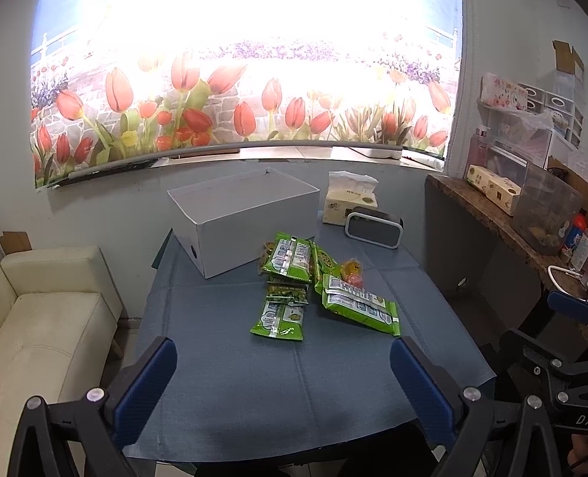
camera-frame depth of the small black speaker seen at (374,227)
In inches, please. 23.3
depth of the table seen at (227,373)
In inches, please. 12.2
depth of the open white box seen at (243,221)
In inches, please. 18.5
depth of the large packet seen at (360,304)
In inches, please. 15.4
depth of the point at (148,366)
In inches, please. 3.0
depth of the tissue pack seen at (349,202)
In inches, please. 25.1
